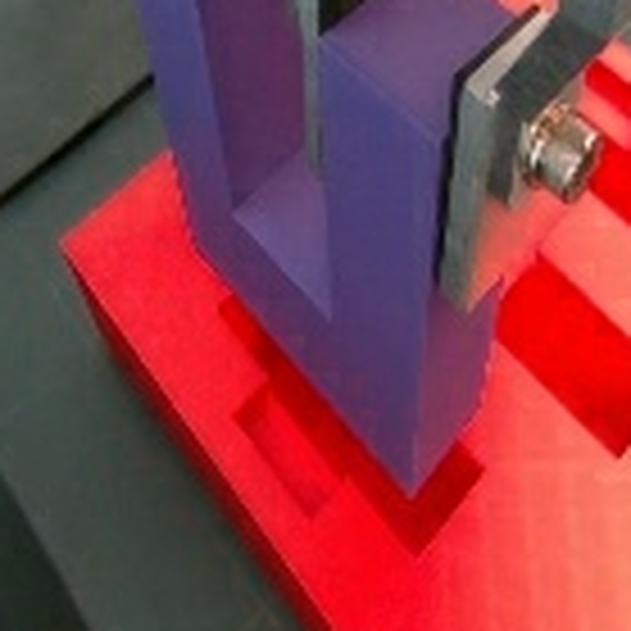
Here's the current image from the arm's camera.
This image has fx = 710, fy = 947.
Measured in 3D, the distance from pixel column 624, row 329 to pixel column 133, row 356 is 18 cm.
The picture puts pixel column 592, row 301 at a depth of 26 cm.
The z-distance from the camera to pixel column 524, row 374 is 25 cm.
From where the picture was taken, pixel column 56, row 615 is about 27 cm away.
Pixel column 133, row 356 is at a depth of 28 cm.
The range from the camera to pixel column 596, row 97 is 32 cm.
